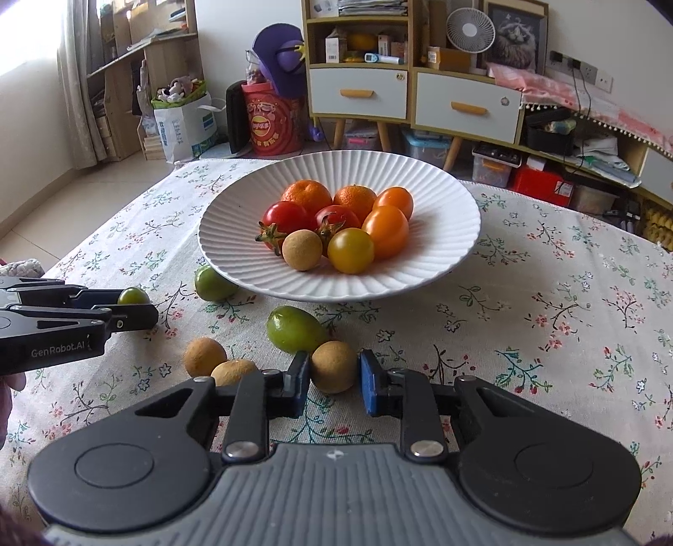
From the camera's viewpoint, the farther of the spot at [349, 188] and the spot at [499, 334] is the spot at [349, 188].
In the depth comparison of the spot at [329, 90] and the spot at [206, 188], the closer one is the spot at [206, 188].
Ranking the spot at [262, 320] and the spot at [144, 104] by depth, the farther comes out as the spot at [144, 104].
